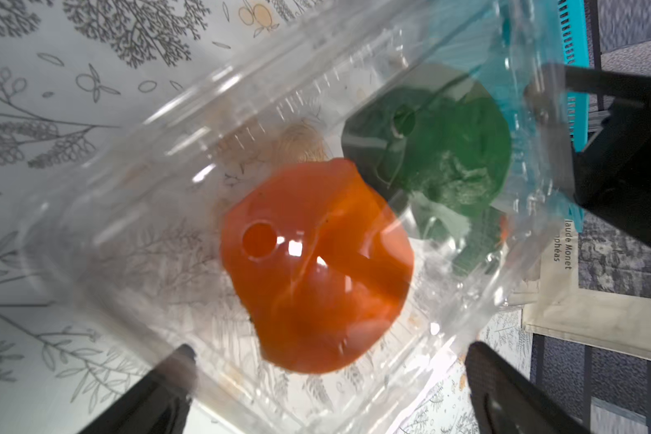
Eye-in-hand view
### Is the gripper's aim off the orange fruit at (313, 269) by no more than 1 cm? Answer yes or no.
no

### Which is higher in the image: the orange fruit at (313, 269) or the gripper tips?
the orange fruit at (313, 269)

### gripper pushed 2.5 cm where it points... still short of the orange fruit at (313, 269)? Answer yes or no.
no

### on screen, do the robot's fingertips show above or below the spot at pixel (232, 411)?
above

